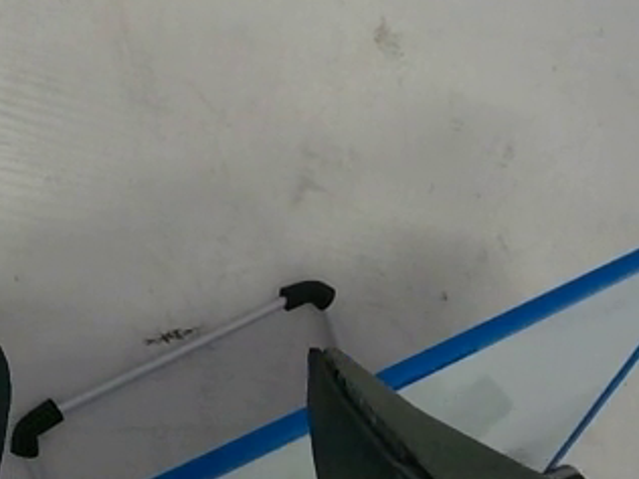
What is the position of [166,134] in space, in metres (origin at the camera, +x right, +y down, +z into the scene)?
(-0.064, -0.044, 0.329)

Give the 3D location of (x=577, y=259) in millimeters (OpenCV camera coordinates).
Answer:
(140, 12, 466)

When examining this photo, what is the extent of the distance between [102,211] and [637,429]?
358mm

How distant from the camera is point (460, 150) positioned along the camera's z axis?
416 millimetres

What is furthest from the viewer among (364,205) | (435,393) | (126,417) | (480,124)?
(480,124)

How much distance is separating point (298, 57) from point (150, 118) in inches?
3.00

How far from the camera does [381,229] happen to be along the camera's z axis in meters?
0.392

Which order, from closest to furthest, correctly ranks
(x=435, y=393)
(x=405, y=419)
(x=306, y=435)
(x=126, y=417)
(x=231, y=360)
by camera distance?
(x=405, y=419) → (x=306, y=435) → (x=435, y=393) → (x=126, y=417) → (x=231, y=360)

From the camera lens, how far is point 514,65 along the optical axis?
17.00 inches

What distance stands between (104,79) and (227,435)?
0.164m

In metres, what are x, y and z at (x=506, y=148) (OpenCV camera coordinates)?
(0.094, -0.046, 0.433)

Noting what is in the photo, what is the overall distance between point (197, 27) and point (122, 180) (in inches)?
2.85

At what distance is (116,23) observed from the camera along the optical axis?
12.39 inches

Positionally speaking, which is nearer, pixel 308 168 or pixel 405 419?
pixel 405 419

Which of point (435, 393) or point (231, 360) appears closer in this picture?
point (435, 393)

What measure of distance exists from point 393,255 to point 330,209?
0.142ft

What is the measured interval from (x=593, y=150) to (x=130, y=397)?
0.291m

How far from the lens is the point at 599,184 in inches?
18.59

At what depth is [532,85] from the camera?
1.443 feet

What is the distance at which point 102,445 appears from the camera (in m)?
0.322

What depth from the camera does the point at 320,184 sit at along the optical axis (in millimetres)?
372

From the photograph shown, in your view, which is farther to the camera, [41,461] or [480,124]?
[480,124]

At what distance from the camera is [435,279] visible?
1.356 feet
